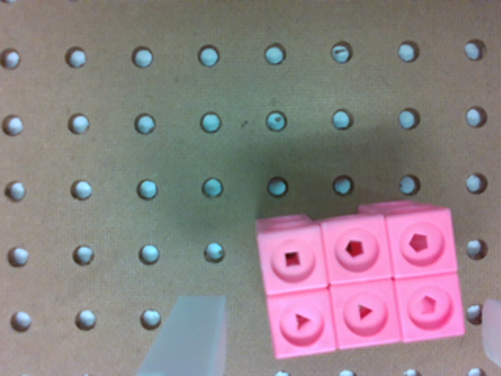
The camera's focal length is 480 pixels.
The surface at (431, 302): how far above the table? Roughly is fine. Around 4 cm
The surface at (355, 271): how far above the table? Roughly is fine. Around 4 cm
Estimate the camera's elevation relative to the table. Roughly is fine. Around 19 cm
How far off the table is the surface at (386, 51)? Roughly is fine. Around 0 cm
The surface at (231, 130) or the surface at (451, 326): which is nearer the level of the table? The surface at (231, 130)
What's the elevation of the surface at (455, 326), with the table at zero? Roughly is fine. Around 4 cm
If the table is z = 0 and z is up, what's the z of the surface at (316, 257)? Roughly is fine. Around 4 cm
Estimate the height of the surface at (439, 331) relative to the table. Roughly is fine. Around 4 cm
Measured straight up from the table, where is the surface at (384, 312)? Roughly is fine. Around 4 cm
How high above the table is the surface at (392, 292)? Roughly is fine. Around 4 cm
